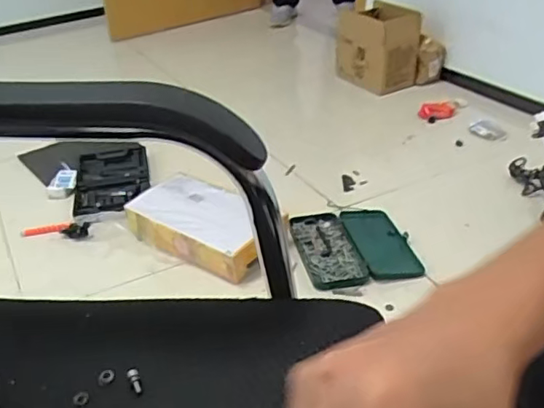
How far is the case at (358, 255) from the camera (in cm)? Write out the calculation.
Endpoints: (298, 253), (407, 237)
Physical size ≈ 25.0 cm
Apparent size = √((407 - 298)² + (253 - 237)²) = 110 px
Focal length ≈ 570 px
Distance = focal length × physical size / apparent size = 570 × 25.0 / 110 = 129.5 cm
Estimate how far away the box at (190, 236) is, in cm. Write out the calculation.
Endpoints: (128, 202), (257, 259)
Physical size ≈ 33.2 cm
Apparent size = √((257 - 128)² + (259 - 202)²) = 141 px
Distance = focal length × physical size / apparent size = 570 × 33.2 / 141 = 134.2 cm
